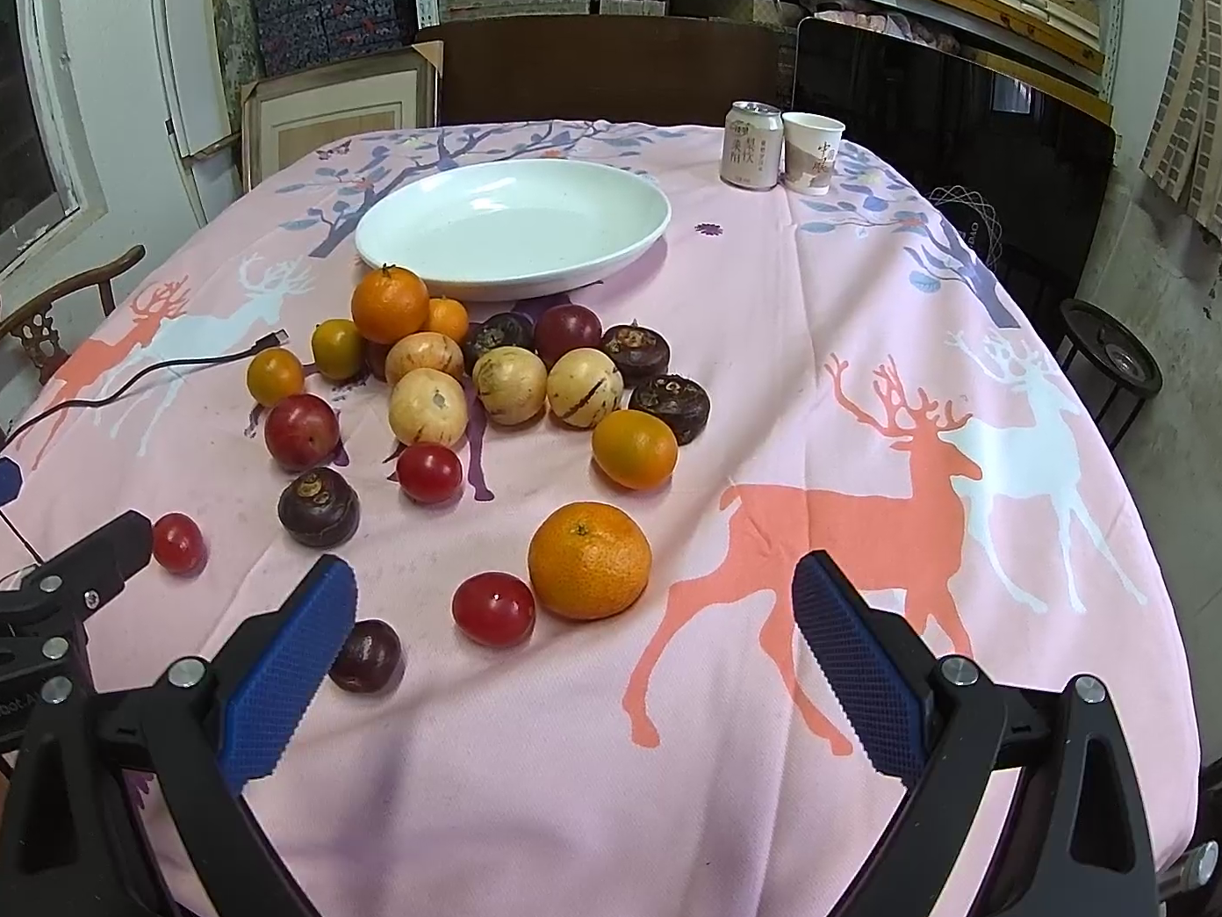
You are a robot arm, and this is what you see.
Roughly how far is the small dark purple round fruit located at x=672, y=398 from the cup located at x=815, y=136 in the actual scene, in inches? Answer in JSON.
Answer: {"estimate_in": 16.1}
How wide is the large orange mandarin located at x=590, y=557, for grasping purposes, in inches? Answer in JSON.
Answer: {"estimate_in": 1.8}
